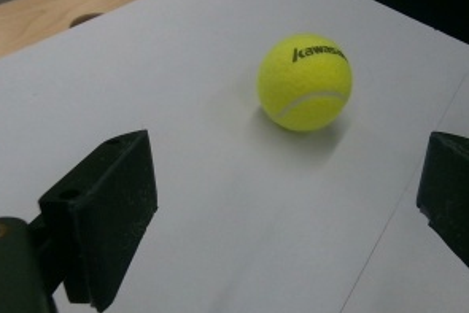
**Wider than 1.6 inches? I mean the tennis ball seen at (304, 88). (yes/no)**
Yes.

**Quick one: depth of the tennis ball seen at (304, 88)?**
0.218 metres.

